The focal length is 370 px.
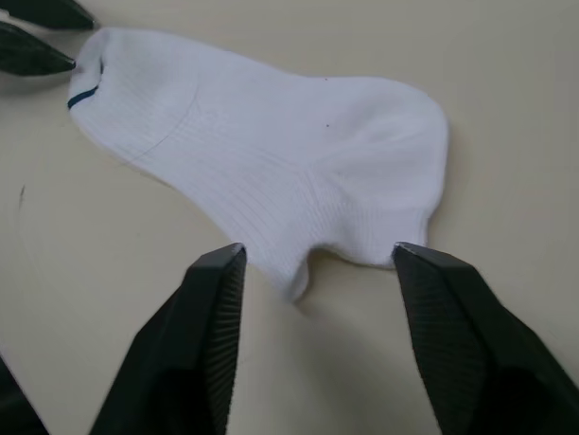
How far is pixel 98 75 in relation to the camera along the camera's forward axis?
204mm

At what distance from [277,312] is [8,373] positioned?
3.87 inches

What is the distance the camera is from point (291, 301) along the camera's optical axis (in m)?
0.122

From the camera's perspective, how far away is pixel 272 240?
0.123 meters

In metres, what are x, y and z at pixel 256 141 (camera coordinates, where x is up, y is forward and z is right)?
(0.032, 0.156, -0.014)

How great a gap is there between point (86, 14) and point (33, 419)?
0.731 feet

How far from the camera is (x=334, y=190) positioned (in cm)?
12.5

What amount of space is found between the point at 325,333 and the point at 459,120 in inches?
3.80

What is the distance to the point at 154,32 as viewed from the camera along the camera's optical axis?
212mm

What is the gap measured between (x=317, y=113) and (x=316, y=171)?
1.47 inches

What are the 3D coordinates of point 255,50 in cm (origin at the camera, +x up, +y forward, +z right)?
(8.5, 18.8, -1.7)

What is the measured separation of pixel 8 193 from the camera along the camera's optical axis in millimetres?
180

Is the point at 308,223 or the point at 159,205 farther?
the point at 159,205

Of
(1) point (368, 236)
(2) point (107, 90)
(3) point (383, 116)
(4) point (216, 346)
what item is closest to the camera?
(4) point (216, 346)

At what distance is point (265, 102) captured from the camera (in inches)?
6.59

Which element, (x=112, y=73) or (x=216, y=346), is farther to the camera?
(x=112, y=73)

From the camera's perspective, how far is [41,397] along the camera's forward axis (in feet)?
0.425

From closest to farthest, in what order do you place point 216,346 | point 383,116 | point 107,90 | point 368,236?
point 216,346 → point 368,236 → point 383,116 → point 107,90

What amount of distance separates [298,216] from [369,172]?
0.097 ft

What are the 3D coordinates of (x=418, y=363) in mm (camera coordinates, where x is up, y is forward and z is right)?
(-33, 82, 29)

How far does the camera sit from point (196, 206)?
0.151m

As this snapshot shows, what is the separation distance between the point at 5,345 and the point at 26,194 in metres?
0.072

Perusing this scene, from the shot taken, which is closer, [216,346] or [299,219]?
[216,346]
